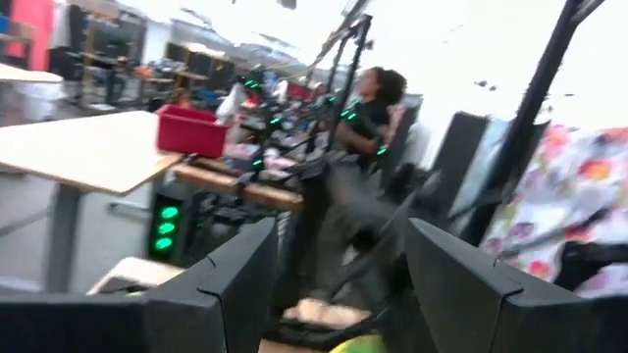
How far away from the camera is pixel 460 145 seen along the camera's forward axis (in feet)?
12.105

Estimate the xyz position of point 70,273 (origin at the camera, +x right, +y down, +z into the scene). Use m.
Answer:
(-1.263, 0.482, 1.614)

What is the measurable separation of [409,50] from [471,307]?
5.013 meters

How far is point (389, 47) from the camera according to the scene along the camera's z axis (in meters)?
4.592

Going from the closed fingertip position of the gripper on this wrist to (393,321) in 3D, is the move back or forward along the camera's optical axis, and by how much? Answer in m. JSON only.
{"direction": "forward", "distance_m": 0.198}

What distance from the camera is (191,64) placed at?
4.828m

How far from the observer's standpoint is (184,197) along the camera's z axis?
2.045 meters

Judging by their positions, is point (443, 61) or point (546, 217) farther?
point (443, 61)

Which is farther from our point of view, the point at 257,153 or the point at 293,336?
the point at 257,153

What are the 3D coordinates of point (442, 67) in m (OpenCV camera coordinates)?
(1.727, -1.539, 4.339)

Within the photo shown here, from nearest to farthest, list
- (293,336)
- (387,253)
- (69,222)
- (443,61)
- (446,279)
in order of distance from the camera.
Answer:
1. (446,279)
2. (387,253)
3. (293,336)
4. (69,222)
5. (443,61)

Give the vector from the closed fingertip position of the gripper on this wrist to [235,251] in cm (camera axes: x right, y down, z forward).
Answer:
(-3.0, -0.1, -3.2)

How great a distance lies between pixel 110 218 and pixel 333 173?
268.2 centimetres

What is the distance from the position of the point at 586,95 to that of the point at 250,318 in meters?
3.042

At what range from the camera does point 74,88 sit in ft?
15.037

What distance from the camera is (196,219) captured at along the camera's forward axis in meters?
2.324

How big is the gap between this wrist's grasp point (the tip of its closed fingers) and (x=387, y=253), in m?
0.206

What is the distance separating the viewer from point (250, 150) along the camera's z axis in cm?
216.3

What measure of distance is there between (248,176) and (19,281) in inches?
53.19

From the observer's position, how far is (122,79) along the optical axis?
475.8 cm

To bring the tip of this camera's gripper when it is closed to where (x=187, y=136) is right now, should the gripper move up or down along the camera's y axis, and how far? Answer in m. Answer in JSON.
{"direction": "up", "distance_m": 0.279}

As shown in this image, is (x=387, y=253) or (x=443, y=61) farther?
(x=443, y=61)

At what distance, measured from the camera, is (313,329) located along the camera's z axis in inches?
29.86

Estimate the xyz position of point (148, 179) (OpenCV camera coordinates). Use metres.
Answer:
(-0.778, 0.003, 1.470)

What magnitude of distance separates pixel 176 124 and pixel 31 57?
3900 mm

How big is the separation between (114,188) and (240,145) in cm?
105.2

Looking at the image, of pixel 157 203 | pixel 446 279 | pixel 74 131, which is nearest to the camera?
pixel 446 279
